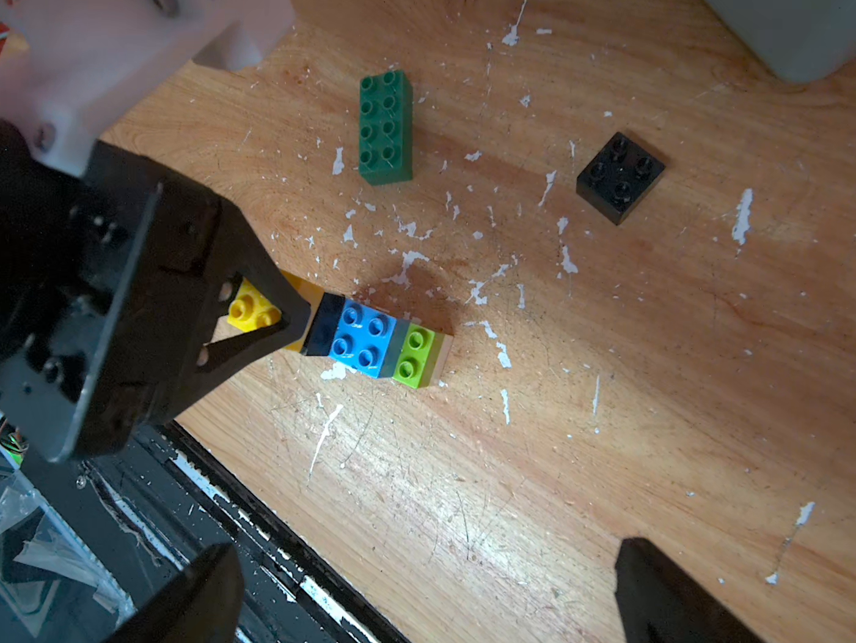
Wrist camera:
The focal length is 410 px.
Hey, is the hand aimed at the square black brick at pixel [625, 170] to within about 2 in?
No
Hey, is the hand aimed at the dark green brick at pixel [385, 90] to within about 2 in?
No
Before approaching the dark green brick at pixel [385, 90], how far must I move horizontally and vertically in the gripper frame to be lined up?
Left by 1.2 in / up by 3.8 in
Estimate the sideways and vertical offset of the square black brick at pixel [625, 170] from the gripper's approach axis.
Right by 4.1 in / up by 2.4 in
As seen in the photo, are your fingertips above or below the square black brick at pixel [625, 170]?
Below
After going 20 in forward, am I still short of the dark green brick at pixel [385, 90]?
No
